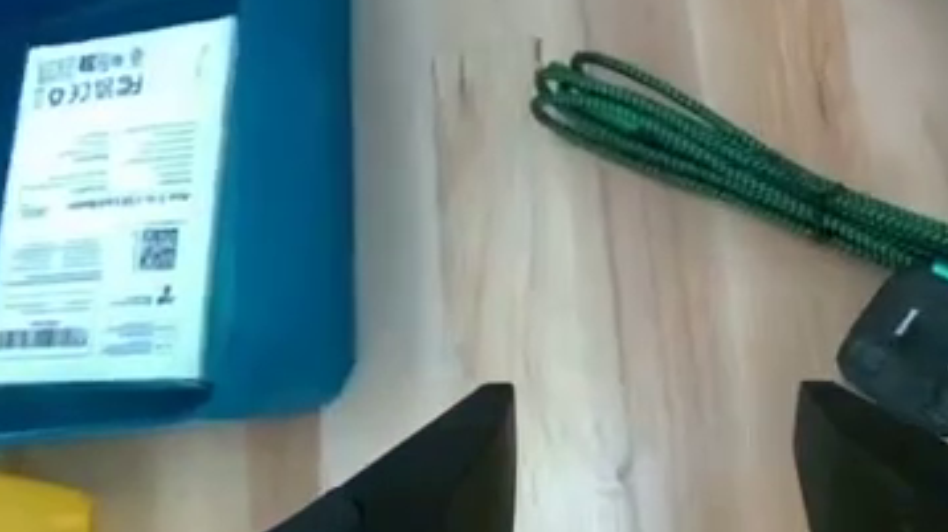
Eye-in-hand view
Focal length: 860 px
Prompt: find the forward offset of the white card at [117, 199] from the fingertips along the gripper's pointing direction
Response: Still 16.1 cm.

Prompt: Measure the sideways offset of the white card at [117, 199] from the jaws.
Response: It comes to 15.6 cm left.

